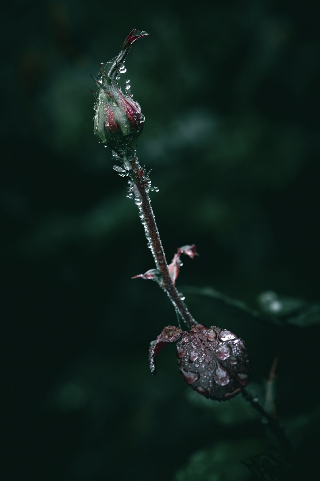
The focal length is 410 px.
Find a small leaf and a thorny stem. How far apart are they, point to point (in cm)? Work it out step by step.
Small leaf: at (161, 342), depth ≈ 9.8 cm
Thorny stem: at (158, 244), depth ≈ 10.1 cm
Gap in the image plane ≈ 2.4 cm
Depth gap = 10.1 - 9.8 = 0.3 cm
Straight-line distance = √(gap in the image plane² + depth gap²) = √(2.4² + 0.3²) = 2.4 cm
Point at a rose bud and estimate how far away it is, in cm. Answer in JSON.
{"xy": [117, 106], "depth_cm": 8.9}
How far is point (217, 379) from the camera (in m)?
0.09
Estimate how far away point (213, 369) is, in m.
0.09
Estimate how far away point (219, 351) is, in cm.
9.5
